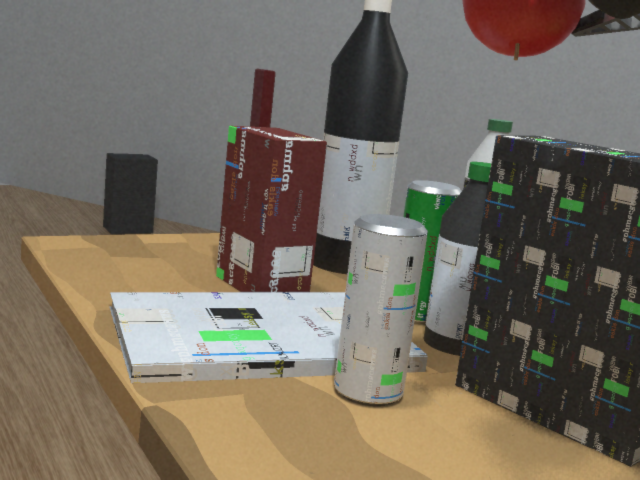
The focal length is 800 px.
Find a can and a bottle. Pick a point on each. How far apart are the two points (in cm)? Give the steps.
Can: pixel (379, 308), depth ≈ 55.9 cm
Bottle: pixel (360, 133), depth ≈ 88.0 cm
Gap in the image plane ≈ 16.6 cm
Depth gap = 88.0 - 55.9 = 32.1 cm
Distance = √(gap in the image plane² + depth gap²) = √(16.6² + 32.1²) = 36.1 cm
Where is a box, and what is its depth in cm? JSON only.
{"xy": [270, 210], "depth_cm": 75.8}
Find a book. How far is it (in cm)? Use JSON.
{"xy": [231, 335], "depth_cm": 64.8}
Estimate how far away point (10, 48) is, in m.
4.619
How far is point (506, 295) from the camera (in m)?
0.593
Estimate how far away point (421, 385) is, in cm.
62.9
